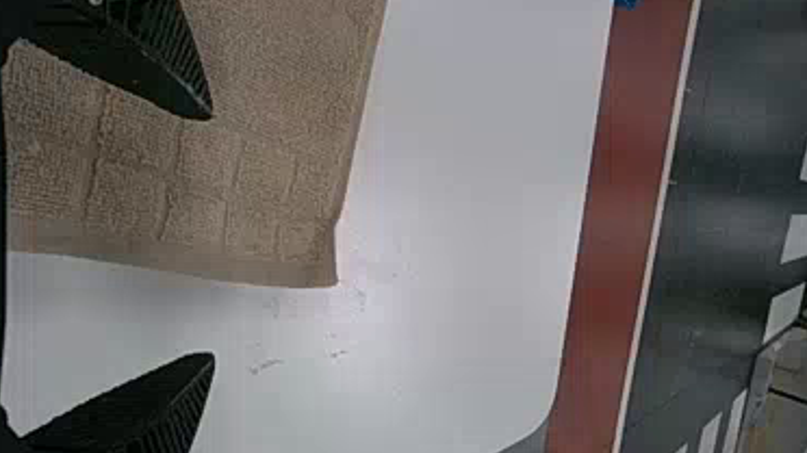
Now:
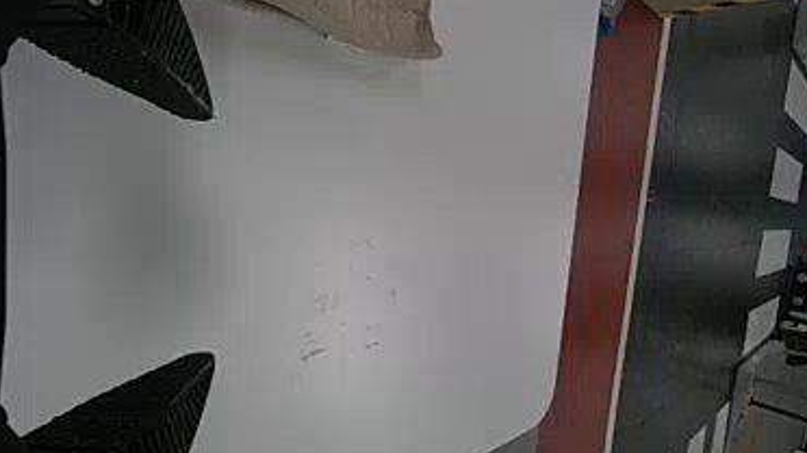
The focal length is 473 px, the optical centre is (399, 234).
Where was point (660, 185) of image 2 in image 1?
[683, 167]
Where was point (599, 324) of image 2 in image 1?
[614, 309]
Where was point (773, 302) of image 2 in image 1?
[797, 289]
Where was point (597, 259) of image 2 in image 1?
[614, 243]
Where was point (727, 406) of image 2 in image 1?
[744, 393]
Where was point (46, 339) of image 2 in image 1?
out of view
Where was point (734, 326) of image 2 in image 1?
[755, 313]
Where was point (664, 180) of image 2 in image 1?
[688, 162]
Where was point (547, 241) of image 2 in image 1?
[549, 235]
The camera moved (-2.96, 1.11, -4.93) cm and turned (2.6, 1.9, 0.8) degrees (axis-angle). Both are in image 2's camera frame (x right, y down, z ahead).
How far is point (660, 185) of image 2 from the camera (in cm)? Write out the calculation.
Match in image 1: (683, 167)
Lens distortion: small
Without the rotation = (683, 167) rotated by (-2.6, -1.9, -0.8) degrees = (660, 186)
Disparity in y = 186 − 185 = 1 px, too small to triangulate
Depth ≈ 293.4 cm
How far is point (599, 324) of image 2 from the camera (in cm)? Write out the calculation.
Match in image 1: (614, 309)
Lens distortion: small
Without the rotation = (614, 309) rotated by (-2.6, -1.9, -0.8) degrees = (598, 327)
Disparity in y = 327 − 324 = 3 px, too small to triangulate
Depth ≈ 261.5 cm
